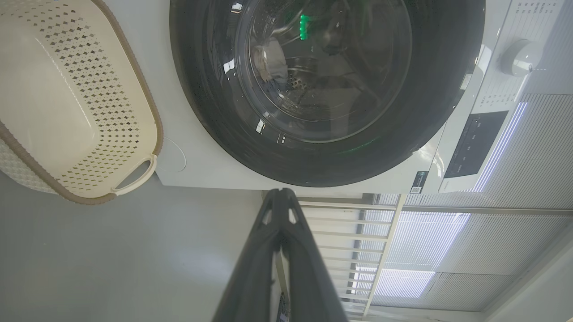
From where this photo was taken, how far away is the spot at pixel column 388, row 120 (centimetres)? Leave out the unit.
37.9

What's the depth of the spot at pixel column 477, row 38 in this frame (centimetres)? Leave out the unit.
26.8

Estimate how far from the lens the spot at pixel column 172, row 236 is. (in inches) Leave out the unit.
25.4

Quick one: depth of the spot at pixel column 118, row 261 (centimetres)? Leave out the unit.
46.2

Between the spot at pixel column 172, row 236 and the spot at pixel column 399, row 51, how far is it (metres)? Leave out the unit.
0.729

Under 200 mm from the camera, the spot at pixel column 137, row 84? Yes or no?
No

